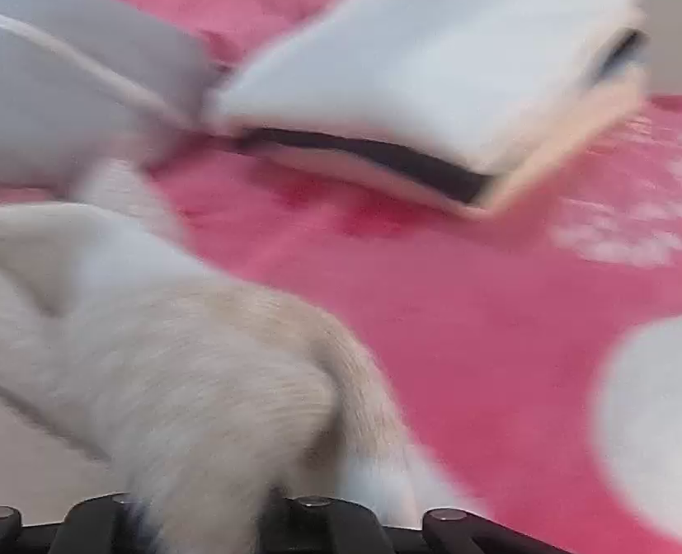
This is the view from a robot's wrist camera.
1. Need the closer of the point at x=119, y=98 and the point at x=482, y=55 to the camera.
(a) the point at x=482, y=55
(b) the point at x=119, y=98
a
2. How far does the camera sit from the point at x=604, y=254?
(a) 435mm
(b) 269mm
b
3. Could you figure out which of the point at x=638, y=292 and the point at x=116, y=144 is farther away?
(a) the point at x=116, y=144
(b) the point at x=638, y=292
a
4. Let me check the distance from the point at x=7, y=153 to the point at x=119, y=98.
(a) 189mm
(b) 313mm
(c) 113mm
c
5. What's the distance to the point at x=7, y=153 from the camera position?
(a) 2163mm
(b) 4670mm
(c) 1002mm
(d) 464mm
d
